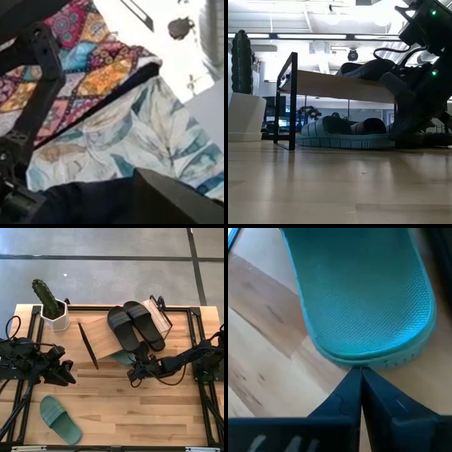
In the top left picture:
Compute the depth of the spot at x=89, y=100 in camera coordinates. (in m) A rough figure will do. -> 2.45 m
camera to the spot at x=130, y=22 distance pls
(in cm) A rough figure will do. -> 437 cm
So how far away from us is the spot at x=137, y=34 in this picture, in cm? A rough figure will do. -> 428 cm
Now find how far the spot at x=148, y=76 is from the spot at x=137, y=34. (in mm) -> 1928 mm
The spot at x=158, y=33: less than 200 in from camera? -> yes
